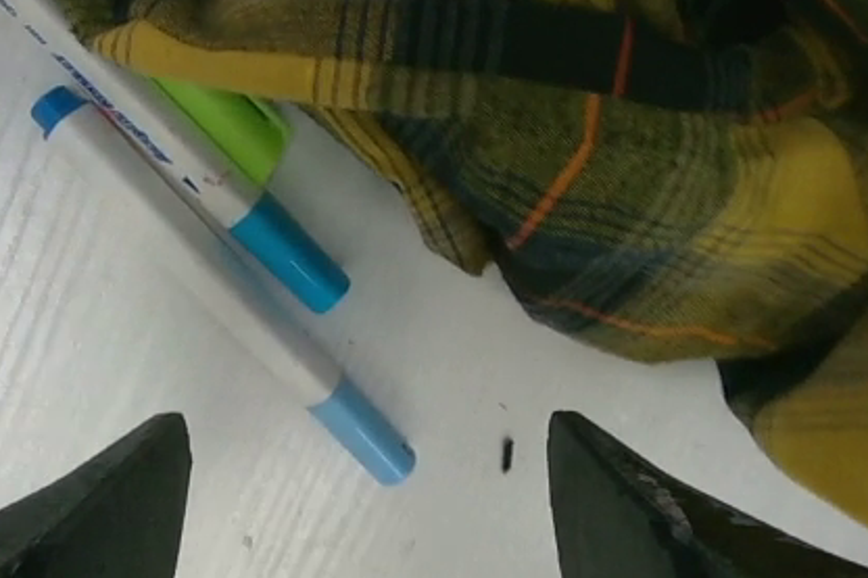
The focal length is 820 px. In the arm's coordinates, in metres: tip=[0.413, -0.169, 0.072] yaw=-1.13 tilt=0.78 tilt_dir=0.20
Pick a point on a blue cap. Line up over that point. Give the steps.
Blue cap: at (349, 416)
Where the gripper would land: (320, 380)
Error right in the picture: about 0.006 m
Error up in the picture: about -0.010 m
Picture right, in the arm's axes = (cos(yaw), sin(yaw)) = (cos(-1.13), sin(-1.13)) = (0.427, -0.904)
Picture up, in the arm's axes = (-sin(yaw), cos(yaw)) = (0.904, 0.427)
Move = error right * picture right + error up * picture up = 0.006 * (0.427, -0.904) + (-0.010) * (0.904, 0.427) = (-0.006, -0.010) m
Goal = tip + move = (0.413, -0.169) + (-0.006, -0.010) = (0.407, -0.179) m
Length of the move = sqrt((-0.006)^2 + (-0.010)^2) = 0.012 m
Lined up already (within 0.02 m)? 0.012 < 0.02, so yes
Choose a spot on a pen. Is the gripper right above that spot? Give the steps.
Pen: at (195, 255)
Where the gripper would land: (320, 380)
Error right in the picture: about -0.029 m
Error up in the picture: about 0.030 m
Picture right, in the arm's axes = (cos(yaw), sin(yaw)) = (cos(-1.13), sin(-1.13)) = (0.427, -0.904)
Picture up, in the arm's axes = (-sin(yaw), cos(yaw)) = (0.904, 0.427)
Move = error right * picture right + error up * picture up = -0.029 * (0.427, -0.904) + 0.030 * (0.904, 0.427) = (0.015, 0.039) m
Goal = tip + move = (0.413, -0.169) + (0.015, 0.039) = (0.428, -0.130) m
Length of the move = sqrt(0.015^2 + 0.039^2) = 0.042 m
Lined up (within 0.02 m)? 0.042 >= 0.02, so no
